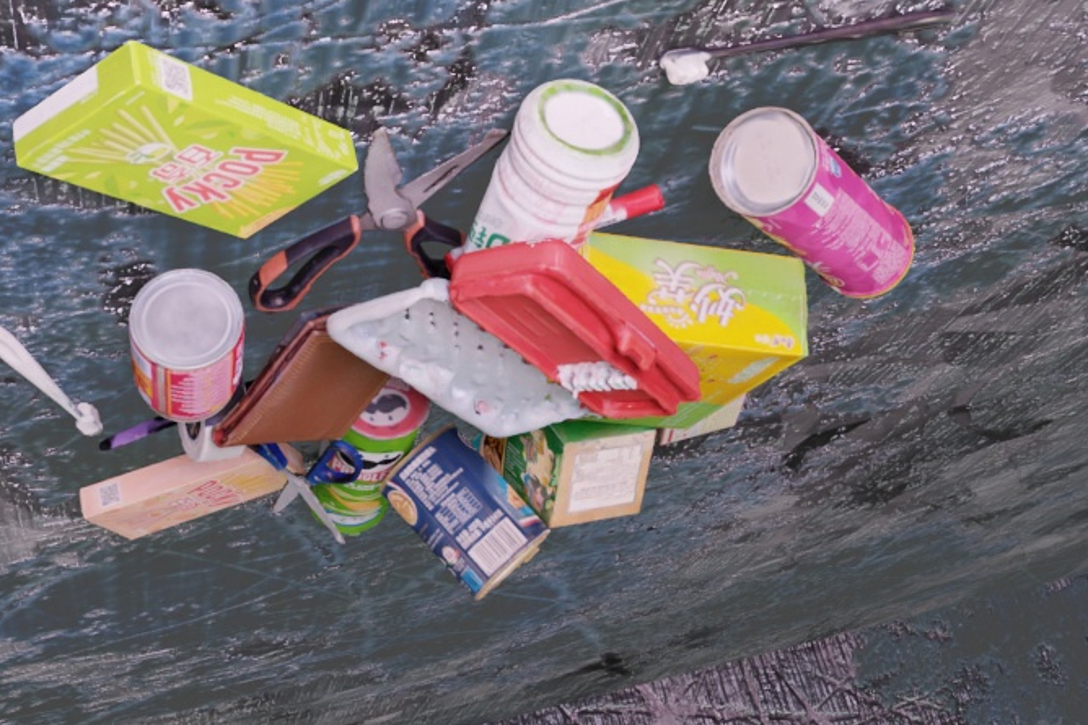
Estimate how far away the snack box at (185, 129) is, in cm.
74.8
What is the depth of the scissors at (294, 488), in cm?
111.0
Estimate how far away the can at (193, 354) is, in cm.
90.8
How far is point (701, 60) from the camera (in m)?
0.83
